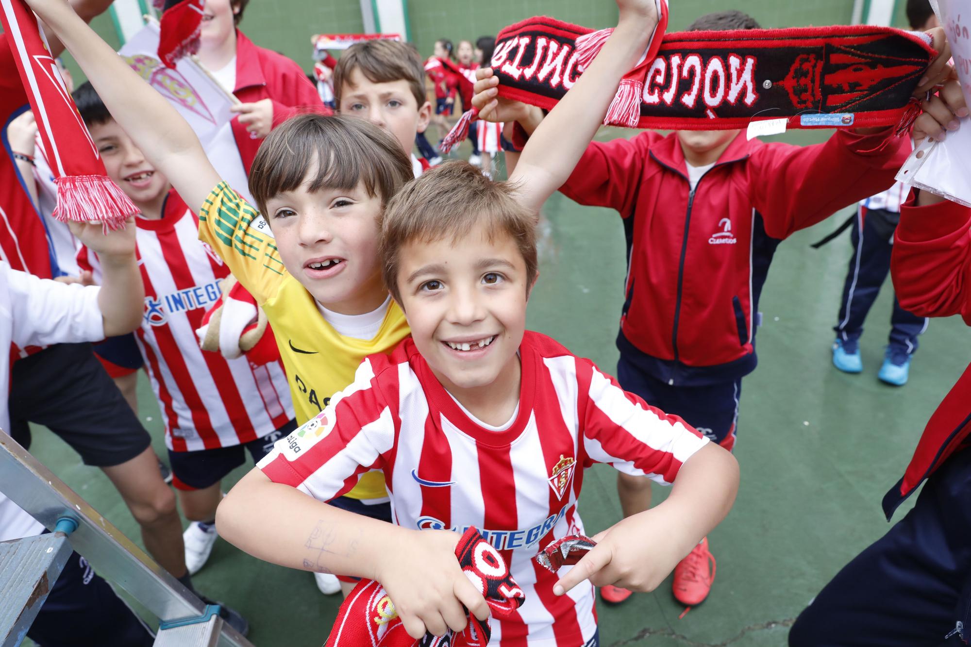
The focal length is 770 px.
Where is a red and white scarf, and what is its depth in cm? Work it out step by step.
Position in the image: (388, 626)
Opposite edges: (328, 638), (514, 580)
Span in the image = √((514 − 328)² + (638 − 580)²) = 195 px
Real span ≈ 24.0 cm
Distance from the camera = focal length × real span ÷ span in the image = 770 × 24.0 ÷ 195 = 94.8 cm
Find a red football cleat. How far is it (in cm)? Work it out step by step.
Position in the image: (694, 575)
Opposite edges: (684, 603), (707, 537)
Span in the image = √((707 − 684)² + (603 − 537)²) = 70 px
Real span ≈ 16.4 cm
Distance from the camera = focal length × real span ÷ span in the image = 770 × 16.4 ÷ 70 = 180.4 cm
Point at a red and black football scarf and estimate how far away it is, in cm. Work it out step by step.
Position in the image: (725, 74)
Opposite edges: (496, 74), (919, 78)
Span in the image = √((919 − 496)² + (78 − 74)²) = 423 px
Real span ≈ 62.3 cm
Distance from the camera = focal length × real span ÷ span in the image = 770 × 62.3 ÷ 423 = 113.4 cm
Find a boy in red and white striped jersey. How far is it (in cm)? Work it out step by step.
Position in the image: (171, 344)
Opposite edges: (89, 84), (202, 565)
Span in the image = √((202 − 89)² + (565 − 84)²) = 494 px
Real span ≈ 111.5 cm
Distance from the camera = focal length × real span ÷ span in the image = 770 × 111.5 ÷ 494 = 173.8 cm
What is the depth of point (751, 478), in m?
2.160
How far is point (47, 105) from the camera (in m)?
1.172
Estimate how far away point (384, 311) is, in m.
1.218
